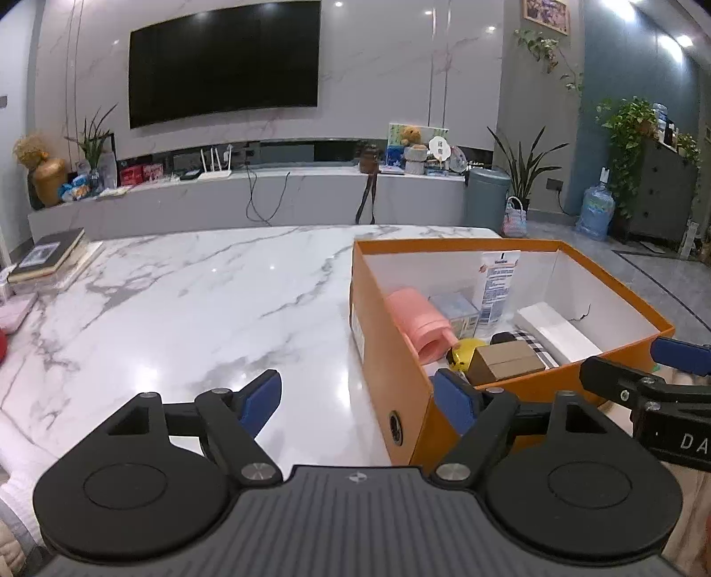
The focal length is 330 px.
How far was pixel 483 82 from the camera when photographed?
172.5cm

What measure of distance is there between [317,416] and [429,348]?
0.438ft

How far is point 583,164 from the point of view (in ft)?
6.692

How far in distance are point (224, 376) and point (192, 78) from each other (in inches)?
76.03

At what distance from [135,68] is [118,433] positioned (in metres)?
2.279

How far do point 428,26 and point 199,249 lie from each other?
1970 millimetres

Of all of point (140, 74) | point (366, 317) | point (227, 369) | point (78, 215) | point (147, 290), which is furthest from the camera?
point (78, 215)

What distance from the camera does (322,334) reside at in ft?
1.280

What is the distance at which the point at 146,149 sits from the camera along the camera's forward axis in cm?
168.3

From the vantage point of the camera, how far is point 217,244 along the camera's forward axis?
614 mm

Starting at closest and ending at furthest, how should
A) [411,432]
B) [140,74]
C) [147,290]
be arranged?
1. [411,432]
2. [147,290]
3. [140,74]

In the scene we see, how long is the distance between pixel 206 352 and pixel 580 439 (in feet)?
1.211

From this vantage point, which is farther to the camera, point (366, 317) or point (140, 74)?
point (140, 74)

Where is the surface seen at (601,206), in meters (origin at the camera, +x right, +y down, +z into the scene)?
(1.883, -0.693, 1.979)

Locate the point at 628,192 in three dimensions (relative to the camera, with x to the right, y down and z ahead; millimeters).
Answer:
(2200, -844, 1916)

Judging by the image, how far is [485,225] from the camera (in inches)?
69.97

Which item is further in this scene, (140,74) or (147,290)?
(140,74)

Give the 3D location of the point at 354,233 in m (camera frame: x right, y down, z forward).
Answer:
(-0.004, -0.130, 0.677)

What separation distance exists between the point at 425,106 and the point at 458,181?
1.743 feet

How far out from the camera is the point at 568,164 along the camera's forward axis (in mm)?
2064

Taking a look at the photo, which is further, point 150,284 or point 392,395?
point 150,284

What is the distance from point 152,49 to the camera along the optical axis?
1.273 metres

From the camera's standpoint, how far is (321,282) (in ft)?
1.628
